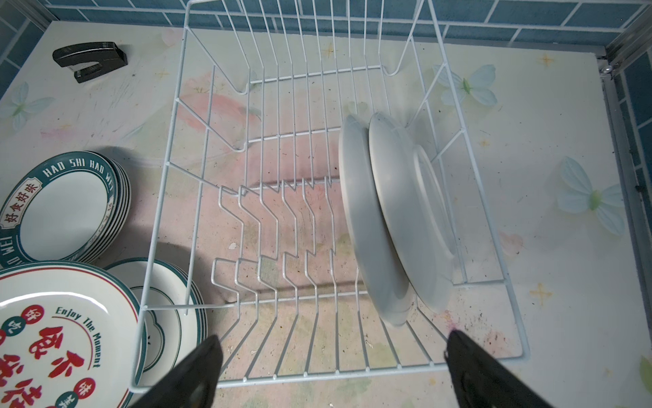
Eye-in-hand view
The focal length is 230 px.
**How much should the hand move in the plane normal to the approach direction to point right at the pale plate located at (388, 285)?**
4.4 centimeters to the right, then 3.3 centimeters down.

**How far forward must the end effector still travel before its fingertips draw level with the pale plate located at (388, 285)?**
Roughly 6.7 centimeters.

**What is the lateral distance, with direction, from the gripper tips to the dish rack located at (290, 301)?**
5.3 centimeters to the left.

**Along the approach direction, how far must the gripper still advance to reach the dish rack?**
Roughly 16.9 centimeters.

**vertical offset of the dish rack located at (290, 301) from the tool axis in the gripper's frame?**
15.4 centimeters down.

